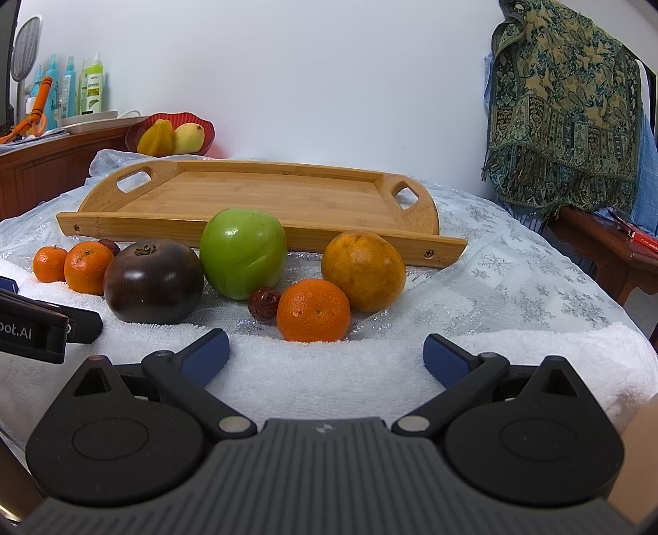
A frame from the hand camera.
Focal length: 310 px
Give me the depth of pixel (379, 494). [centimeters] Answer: 3.8 cm
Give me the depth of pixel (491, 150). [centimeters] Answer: 65.4 cm
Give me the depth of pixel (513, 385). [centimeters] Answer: 7.6 cm
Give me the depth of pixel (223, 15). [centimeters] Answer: 58.3 cm
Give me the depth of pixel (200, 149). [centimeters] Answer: 60.1 cm
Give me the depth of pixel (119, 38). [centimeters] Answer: 58.3 cm
